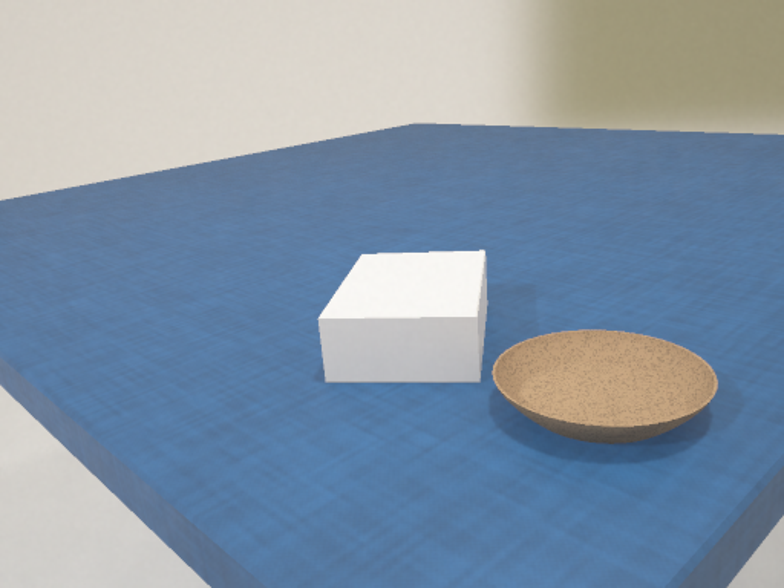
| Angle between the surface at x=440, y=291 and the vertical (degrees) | 90 |
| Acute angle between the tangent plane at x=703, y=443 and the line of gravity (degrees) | 90 |
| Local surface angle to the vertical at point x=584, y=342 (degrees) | 37 |
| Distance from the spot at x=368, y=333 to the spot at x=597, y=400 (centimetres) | 10.8 |
